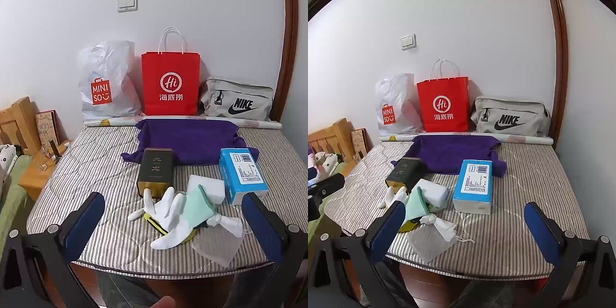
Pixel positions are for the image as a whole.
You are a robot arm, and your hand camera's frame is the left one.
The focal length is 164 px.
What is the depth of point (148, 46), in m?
0.625
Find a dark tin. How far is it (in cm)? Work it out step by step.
Location: (155, 172)
Edge pixels: (138, 172), (173, 175)
Apparent size = sqrt((173 - 138)**2 + (175 - 172)**2) = 35 px
True size ~ 8.0 cm
Depth = focal length * true size / apparent size = 164 * 8.0 / 35 = 37.5 cm
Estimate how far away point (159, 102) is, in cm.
67.6
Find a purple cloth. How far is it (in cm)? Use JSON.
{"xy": [190, 140], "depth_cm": 57.3}
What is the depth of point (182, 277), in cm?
24.8
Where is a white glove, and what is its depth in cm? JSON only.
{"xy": [168, 217], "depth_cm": 29.8}
